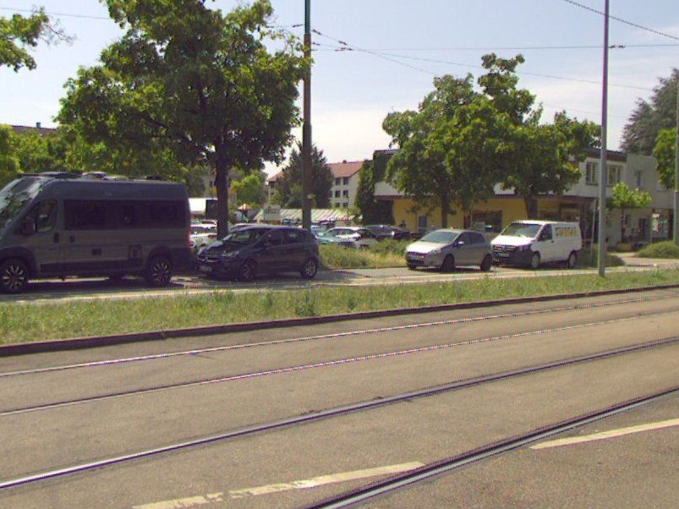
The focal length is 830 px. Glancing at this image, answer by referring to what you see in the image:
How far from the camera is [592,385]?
8628 millimetres

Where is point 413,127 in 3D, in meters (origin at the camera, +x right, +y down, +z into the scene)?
(3.88, -6.65, 45.93)

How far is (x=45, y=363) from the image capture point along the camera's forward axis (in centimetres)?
809

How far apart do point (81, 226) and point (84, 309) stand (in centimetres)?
800

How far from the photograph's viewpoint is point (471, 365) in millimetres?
9227

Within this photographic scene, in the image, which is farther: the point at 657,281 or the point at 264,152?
the point at 264,152

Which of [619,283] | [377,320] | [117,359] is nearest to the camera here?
[117,359]

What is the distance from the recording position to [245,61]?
2649 centimetres

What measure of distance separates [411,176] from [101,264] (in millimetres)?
31925

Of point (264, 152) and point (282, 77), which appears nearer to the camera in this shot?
point (282, 77)

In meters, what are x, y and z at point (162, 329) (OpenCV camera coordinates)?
(-2.26, 0.92, 10.45)

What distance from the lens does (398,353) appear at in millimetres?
9894

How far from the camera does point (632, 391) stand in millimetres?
8347

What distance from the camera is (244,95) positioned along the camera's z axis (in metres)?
23.9

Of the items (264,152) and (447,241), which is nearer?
(264,152)

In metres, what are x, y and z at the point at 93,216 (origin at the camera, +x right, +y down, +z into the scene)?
(-5.79, -0.87, 18.96)

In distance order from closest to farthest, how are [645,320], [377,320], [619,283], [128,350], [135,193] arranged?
[128,350], [377,320], [645,320], [135,193], [619,283]

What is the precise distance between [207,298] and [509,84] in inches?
1311

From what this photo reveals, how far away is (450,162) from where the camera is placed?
41585mm

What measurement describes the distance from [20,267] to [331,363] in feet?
35.3

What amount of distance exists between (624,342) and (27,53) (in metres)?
13.6

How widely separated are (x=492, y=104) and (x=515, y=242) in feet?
29.3

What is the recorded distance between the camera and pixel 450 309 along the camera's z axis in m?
14.7
